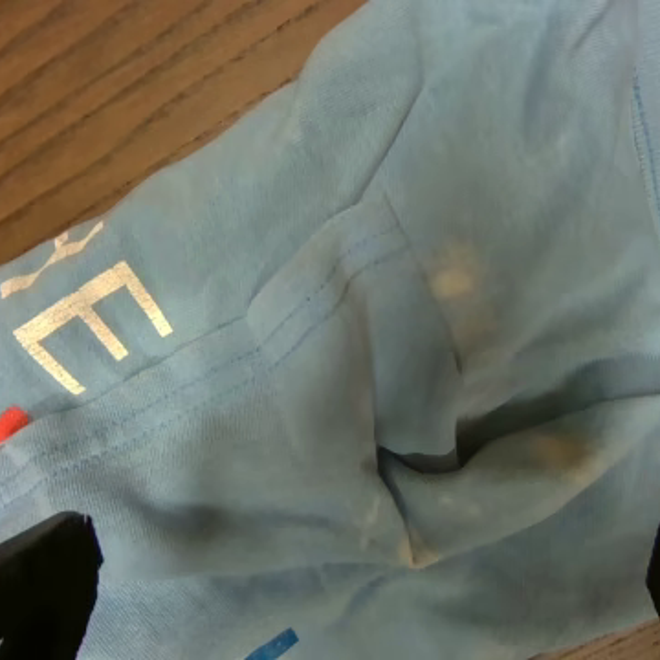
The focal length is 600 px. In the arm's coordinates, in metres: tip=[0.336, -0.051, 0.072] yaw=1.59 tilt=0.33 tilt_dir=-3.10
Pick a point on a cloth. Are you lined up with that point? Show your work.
Cloth: at (382, 369)
Where the gripper would land: (376, 436)
Gap right in the image: about 0.001 m
Gap up in the image: about 0.018 m
Image right, in the arm's axes = (cos(yaw), sin(yaw)) = (cos(1.59), sin(1.59)) = (-0.019, 1.000)
Image up, in the arm's axes = (-sin(yaw), cos(yaw)) = (-1.000, -0.019)
Move = gap right * image right + gap up * image up = 0.001 * (-0.019, 1.000) + 0.018 * (-1.000, -0.019) = (-0.018, 0.001) m
Goal = tip + move = (0.336, -0.051) + (-0.018, 0.001) = (0.318, -0.050) m
Distance to move = sqrt((-0.018)^2 + 0.001^2) = 0.018 m
Lined up (within 0.02 m)? 0.018 < 0.02, so yes
